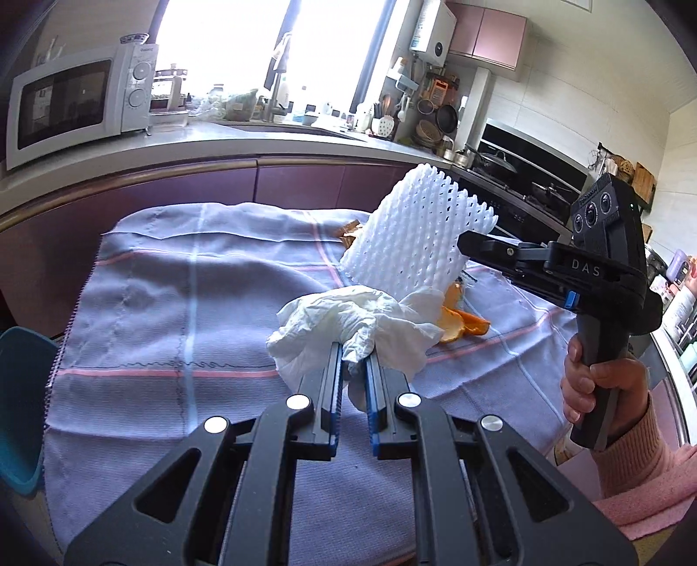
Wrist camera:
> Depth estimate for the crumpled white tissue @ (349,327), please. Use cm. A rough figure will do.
12 cm
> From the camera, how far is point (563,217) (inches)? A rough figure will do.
54 in
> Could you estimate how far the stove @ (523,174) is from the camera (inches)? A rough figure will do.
60 in
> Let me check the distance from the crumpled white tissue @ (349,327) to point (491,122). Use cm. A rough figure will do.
227 cm
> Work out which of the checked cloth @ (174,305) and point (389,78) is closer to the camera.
The checked cloth @ (174,305)
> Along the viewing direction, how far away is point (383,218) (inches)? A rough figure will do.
9 in
